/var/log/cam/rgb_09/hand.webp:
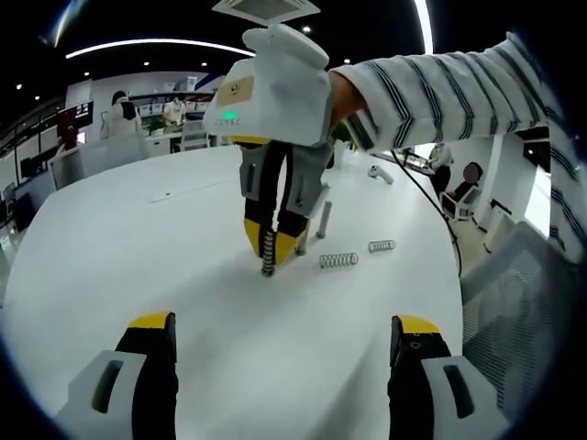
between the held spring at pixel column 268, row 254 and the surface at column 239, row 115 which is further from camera I'd go with the held spring at pixel column 268, row 254.
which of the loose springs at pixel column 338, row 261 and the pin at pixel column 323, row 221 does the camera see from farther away That would be the pin.
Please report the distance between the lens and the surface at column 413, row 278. 235 mm, roughly.
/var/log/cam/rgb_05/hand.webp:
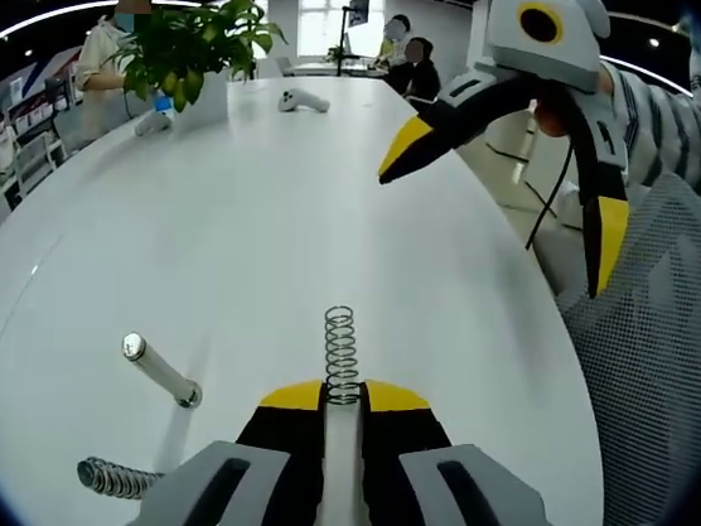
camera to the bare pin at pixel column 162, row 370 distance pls That's 87 mm.
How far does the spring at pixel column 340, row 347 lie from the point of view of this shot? That's 148 mm.
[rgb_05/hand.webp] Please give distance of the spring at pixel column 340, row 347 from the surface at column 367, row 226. Close to 118 mm.
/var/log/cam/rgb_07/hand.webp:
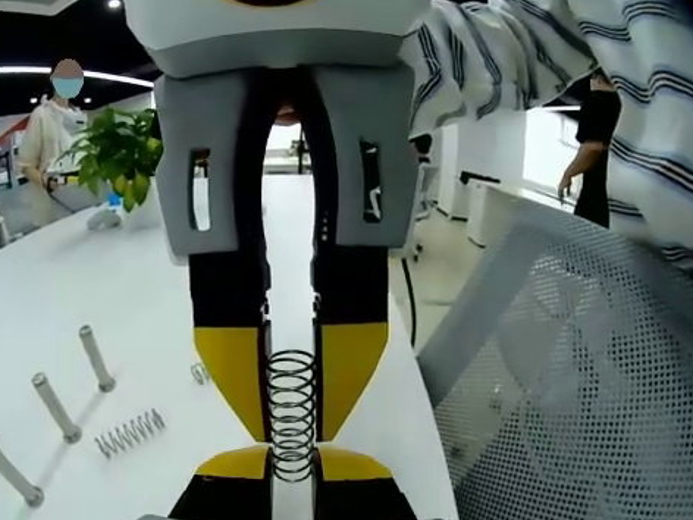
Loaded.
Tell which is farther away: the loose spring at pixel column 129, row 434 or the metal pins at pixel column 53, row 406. It would be the loose spring.
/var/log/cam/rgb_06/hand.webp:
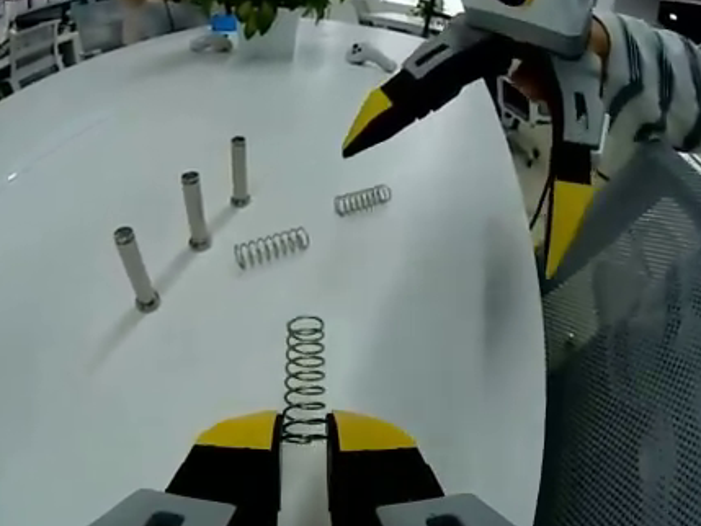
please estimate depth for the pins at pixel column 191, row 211 Maybe 208 mm.
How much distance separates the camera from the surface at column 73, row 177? The camera is 273 mm from the surface at column 73, row 177.
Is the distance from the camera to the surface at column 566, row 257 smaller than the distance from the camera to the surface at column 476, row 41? no
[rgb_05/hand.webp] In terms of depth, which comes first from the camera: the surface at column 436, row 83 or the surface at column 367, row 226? The surface at column 367, row 226.
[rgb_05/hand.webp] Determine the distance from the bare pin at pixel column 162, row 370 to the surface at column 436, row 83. roughly 2759 mm
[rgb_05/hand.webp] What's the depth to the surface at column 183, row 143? Close to 406 mm.
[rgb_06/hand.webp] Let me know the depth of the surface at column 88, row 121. Roughly 375 mm from the viewpoint.
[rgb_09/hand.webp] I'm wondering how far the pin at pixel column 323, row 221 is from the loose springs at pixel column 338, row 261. ~69 mm
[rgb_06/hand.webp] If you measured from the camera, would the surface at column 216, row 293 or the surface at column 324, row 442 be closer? The surface at column 324, row 442 is closest.
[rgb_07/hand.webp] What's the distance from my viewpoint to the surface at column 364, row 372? Depth: 91 mm.
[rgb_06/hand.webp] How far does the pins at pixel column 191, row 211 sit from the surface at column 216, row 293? Looks like 57 mm.
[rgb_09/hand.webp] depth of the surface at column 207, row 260 Somewhere near 225 mm.
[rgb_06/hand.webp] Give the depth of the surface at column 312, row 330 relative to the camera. About 200 mm from the camera.
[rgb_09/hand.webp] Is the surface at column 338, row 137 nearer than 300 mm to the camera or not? no
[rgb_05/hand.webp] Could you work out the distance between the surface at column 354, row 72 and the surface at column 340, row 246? Straight line: 3065 mm.
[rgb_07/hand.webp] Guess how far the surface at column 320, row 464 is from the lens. The depth is 82 mm.
